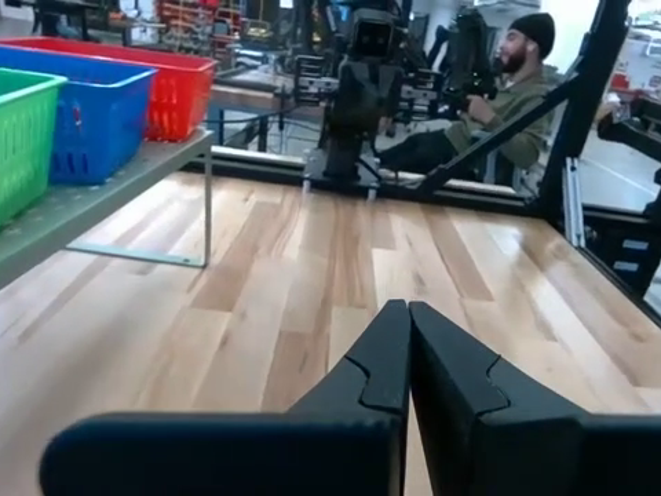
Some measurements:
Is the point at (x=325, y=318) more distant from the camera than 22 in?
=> No
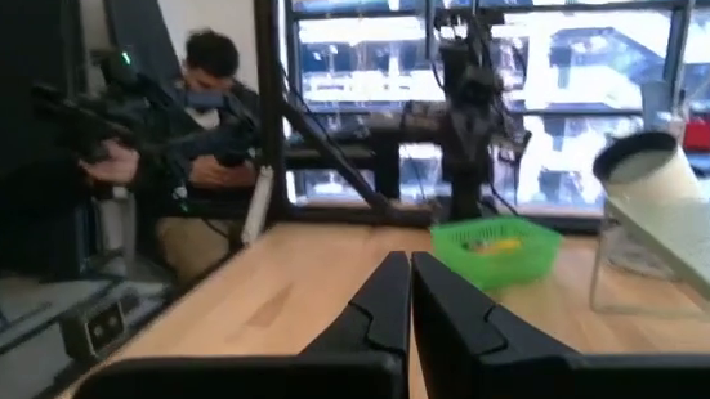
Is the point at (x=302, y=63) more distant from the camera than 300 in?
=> No
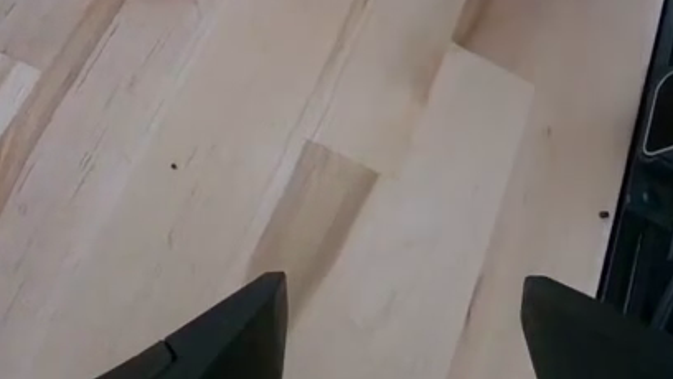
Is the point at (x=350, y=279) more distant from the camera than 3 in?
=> Yes
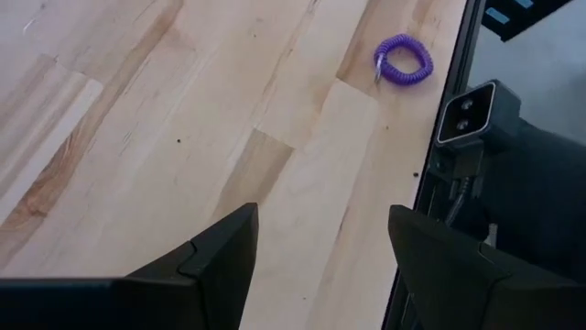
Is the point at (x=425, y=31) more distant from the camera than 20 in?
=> No
